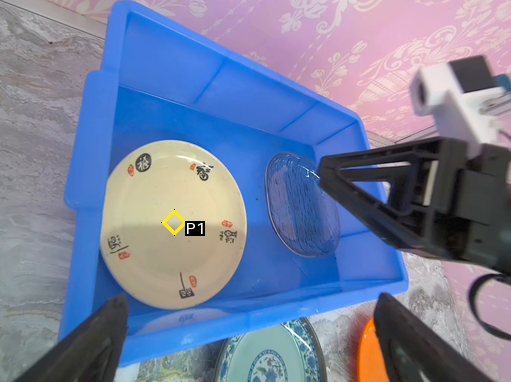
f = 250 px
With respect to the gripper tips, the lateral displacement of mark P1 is 3.0 inches to the left.
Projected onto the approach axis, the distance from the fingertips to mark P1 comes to 5.5 inches.
